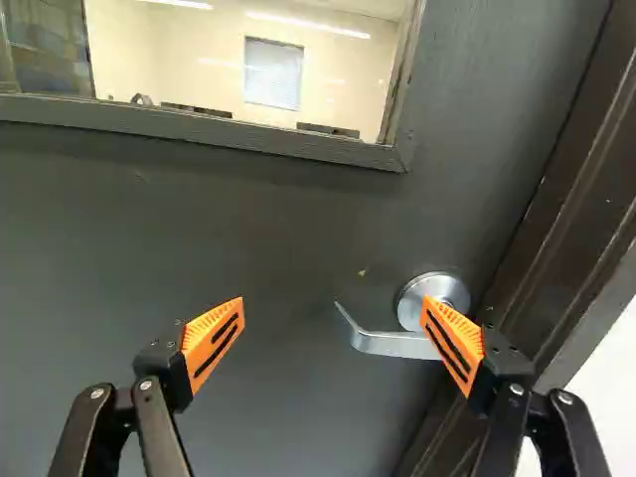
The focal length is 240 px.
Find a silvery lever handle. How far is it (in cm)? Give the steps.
Location: (440, 285)
Edge pixels: (400, 292), (420, 359)
Apparent size = √((420 - 400)² + (359 - 292)²) = 70 px
Actual size ≈ 7.5 cm
Distance = focal length × actual size / apparent size = 240 × 7.5 / 70 = 25.7 cm
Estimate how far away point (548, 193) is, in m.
0.222
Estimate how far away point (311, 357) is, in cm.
32.3
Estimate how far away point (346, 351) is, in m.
0.320
